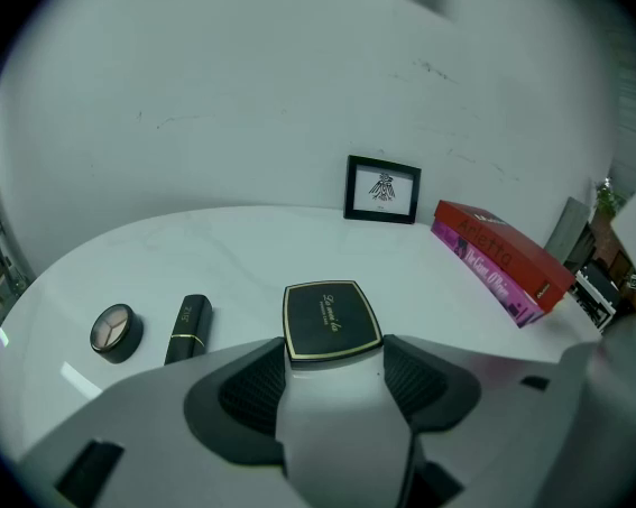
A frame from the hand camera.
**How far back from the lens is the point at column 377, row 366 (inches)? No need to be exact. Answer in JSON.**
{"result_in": 4}

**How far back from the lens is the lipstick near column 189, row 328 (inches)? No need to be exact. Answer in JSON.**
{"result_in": 4}

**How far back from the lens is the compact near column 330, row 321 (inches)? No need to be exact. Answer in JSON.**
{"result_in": 4}

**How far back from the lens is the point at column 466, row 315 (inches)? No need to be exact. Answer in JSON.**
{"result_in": 5}

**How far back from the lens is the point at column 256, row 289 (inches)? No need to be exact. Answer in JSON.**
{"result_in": 6}

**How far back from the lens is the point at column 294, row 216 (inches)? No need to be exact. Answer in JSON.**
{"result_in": 12}

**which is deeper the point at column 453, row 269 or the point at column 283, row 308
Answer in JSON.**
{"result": "point at column 453, row 269"}

